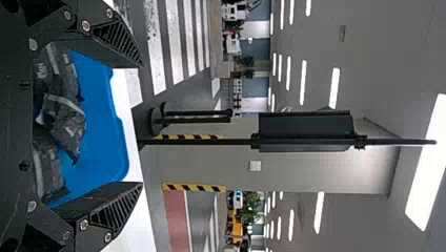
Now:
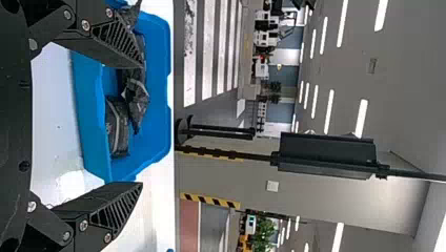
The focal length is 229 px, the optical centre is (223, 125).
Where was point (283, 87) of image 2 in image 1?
[256, 61]
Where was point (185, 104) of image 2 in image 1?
[156, 92]
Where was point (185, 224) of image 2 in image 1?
[172, 212]
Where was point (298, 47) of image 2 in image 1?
[267, 19]
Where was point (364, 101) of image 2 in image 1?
[336, 69]
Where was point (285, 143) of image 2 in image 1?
[264, 124]
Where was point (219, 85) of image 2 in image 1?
[190, 66]
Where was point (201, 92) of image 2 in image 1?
[172, 77]
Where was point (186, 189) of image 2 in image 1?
[168, 179]
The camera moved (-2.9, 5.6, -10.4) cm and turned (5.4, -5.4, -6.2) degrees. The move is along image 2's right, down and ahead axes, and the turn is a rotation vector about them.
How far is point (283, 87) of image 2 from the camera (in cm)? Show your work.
In image 1: (256, 61)
Lens distortion: small
Corrected for the turn = (256, 61) rotated by (-5.4, 5.4, 6.2) degrees = (283, 88)
Parallax in y = 88 - 87 = 1 px, too small to triangulate
Depth ≈ 1101.5 cm
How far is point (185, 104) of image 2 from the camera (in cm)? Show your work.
In image 1: (156, 92)
Lens distortion: small
Corrected for the turn = (156, 92) rotated by (-5.4, 5.4, 6.2) degrees = (182, 109)
Parallax in y = 109 - 104 = 5 px, too small to triangulate
Depth ≈ 293.8 cm
